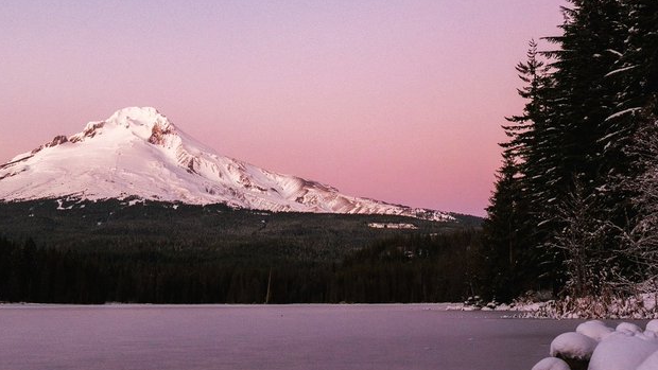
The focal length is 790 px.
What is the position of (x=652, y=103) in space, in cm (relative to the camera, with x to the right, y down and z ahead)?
(1137, -287, 2755)

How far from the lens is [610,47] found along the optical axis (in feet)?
114

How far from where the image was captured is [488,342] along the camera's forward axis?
16926 mm

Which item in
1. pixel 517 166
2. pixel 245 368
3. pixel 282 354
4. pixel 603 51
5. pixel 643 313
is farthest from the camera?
pixel 517 166

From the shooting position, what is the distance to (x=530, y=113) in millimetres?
39434

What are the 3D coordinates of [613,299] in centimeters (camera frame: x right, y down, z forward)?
(1035, 416, 2845)

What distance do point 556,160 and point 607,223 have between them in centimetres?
655

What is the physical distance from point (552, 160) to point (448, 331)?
51.5 feet

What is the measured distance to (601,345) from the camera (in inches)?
305

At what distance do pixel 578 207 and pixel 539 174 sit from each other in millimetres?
6025

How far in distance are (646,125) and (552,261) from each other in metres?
10.1

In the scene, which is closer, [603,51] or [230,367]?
[230,367]

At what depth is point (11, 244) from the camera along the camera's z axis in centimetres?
8045

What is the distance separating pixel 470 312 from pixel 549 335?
76.7 feet

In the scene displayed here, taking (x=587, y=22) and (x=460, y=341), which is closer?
(x=460, y=341)

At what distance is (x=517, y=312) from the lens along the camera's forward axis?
39.9 metres

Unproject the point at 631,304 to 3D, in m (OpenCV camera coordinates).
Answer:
(10.49, 4.15, 27.11)

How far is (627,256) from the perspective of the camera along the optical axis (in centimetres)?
2990

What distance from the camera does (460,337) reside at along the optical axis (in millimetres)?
19025

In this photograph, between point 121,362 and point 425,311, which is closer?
point 121,362

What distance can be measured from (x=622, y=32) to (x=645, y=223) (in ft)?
38.7

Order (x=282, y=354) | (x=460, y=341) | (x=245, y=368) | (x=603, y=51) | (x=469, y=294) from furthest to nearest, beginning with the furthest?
(x=469, y=294)
(x=603, y=51)
(x=460, y=341)
(x=282, y=354)
(x=245, y=368)

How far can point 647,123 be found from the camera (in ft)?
89.2
